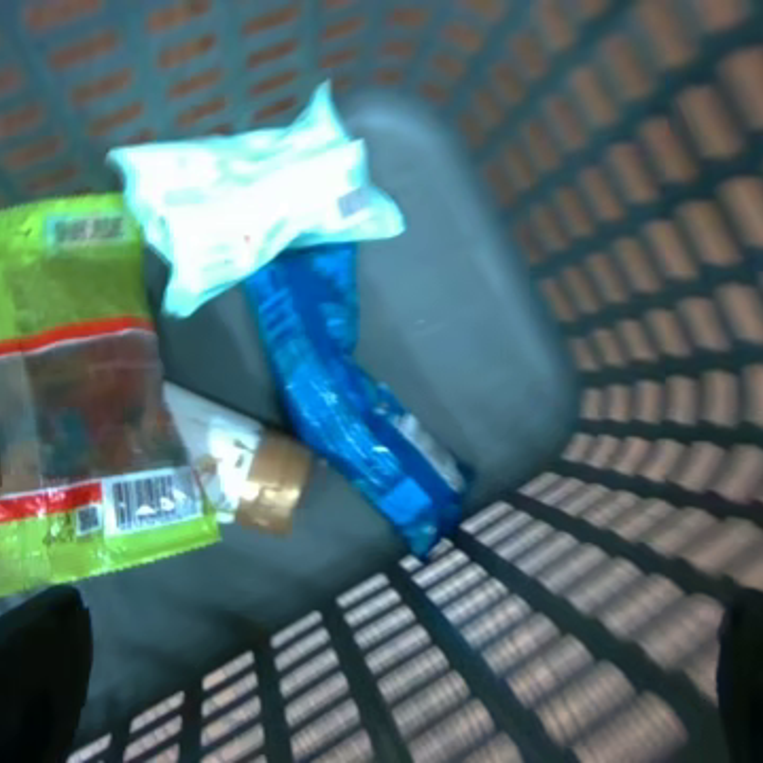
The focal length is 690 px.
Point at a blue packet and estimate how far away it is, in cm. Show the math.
Location: (348, 416)
Opposite edges: (282, 255), (431, 545)
Span in the image = sqrt((431 - 282)**2 + (545 - 255)**2) = 326 px
Physical span ~ 16.1 cm
Distance = focal length * physical span / span in the image = 690 * 16.1 / 326 = 34.1 cm
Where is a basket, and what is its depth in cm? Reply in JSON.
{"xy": [717, 287], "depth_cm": 26.3}
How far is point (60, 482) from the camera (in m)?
0.261
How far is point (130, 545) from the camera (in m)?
0.273
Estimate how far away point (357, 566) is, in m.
0.354
